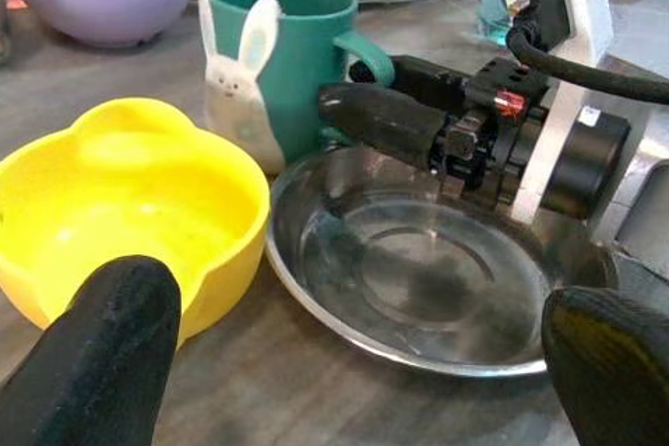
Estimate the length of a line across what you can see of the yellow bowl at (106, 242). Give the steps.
Actual span ~ 10.7 cm
Endpoints: (11, 300), (249, 156)
Span in pixels = sqrt((249 - 11)**2 + (300 - 156)**2) = 278 px
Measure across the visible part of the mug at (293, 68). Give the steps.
Actual span ~ 9.4 cm
Endpoints: (206, 74), (391, 62)
Span in pixels = sqrt((391 - 206)**2 + (74 - 62)**2) = 185 px
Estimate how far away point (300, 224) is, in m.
0.280
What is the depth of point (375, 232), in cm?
29.9
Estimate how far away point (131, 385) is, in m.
0.076
